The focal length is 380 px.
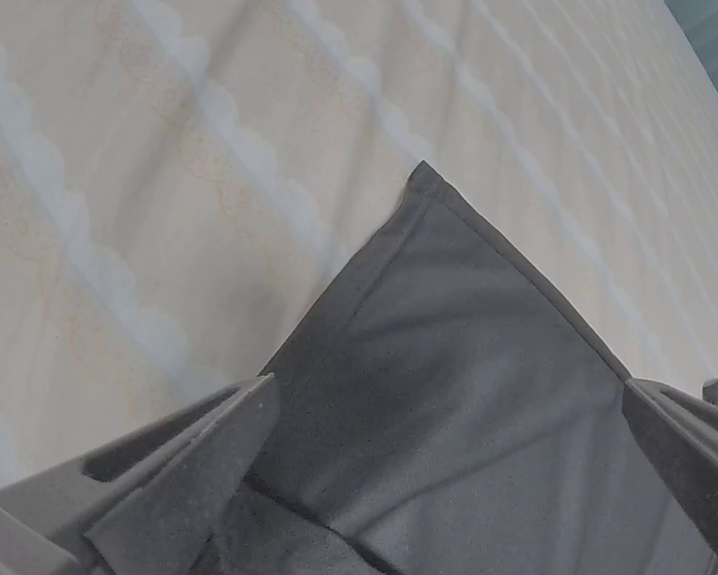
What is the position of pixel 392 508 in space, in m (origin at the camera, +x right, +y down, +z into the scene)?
(0.011, 0.099, 0.163)

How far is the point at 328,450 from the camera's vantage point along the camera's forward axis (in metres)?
0.157

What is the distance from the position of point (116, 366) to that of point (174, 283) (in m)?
0.038

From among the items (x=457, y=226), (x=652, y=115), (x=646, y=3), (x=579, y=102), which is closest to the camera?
(x=457, y=226)

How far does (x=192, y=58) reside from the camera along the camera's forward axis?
0.153 meters

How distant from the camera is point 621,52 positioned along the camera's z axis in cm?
36.3

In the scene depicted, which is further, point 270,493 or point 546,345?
point 546,345

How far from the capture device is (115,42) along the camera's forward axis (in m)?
0.139

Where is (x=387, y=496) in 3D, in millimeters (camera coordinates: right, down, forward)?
(9, 93, 163)

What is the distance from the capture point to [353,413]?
16.5 cm

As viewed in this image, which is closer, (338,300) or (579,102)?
(338,300)

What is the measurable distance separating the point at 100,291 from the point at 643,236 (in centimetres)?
40.3

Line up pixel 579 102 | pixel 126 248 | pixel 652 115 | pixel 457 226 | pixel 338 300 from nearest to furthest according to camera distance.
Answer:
1. pixel 126 248
2. pixel 338 300
3. pixel 457 226
4. pixel 579 102
5. pixel 652 115

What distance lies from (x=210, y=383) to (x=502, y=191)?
19.3 cm

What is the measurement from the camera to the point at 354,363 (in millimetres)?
168

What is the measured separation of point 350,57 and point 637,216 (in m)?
0.304

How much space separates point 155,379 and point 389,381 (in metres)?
0.095

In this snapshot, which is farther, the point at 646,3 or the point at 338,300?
the point at 646,3

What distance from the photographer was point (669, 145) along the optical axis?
1.236ft

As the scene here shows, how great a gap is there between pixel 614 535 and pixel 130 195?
1.177ft

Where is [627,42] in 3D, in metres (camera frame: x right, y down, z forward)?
(0.384, -0.352, 0.385)

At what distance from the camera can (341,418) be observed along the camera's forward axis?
0.162m

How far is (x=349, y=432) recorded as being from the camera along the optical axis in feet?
0.532
